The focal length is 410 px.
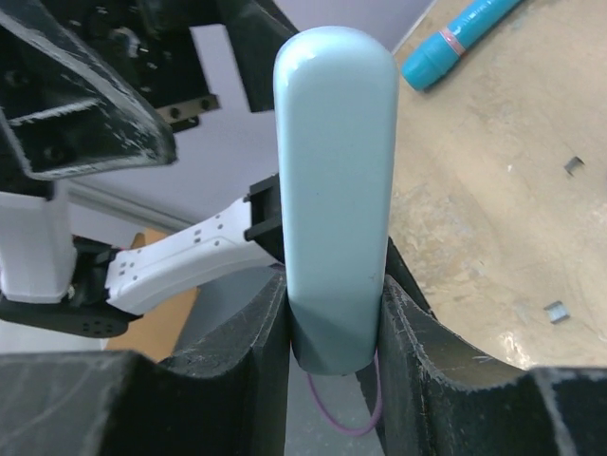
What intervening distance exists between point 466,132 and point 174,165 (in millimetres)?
469

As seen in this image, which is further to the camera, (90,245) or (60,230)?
(90,245)

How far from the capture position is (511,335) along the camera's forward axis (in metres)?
0.32

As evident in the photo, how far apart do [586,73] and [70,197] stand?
709mm

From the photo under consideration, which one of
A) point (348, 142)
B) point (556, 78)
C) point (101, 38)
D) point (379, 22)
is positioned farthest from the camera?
point (379, 22)

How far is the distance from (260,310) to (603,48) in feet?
1.31

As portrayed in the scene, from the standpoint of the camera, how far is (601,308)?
278 mm

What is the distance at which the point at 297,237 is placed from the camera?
104 mm

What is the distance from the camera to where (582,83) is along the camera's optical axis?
1.122 ft

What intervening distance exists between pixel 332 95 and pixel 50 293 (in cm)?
44.7

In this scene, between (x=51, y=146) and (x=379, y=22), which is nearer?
(x=51, y=146)

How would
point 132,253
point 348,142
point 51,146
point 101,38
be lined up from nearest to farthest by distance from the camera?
point 348,142 → point 51,146 → point 101,38 → point 132,253

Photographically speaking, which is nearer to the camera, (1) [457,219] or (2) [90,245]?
(1) [457,219]

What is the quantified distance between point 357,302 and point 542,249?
28.0cm

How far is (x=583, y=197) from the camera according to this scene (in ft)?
1.02

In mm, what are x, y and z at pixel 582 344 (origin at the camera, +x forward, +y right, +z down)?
(280, 203, 85)

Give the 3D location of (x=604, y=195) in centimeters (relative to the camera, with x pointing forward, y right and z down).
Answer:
(30.0, 23.5, -2.6)

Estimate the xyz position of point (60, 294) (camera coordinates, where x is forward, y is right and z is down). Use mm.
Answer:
(445, -250, 69)

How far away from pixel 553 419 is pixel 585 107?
39.6cm

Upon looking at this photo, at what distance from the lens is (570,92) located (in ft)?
1.15

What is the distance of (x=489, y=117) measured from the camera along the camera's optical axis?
41.0 cm

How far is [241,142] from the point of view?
2.286ft

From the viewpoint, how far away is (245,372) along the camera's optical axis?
0.234 feet
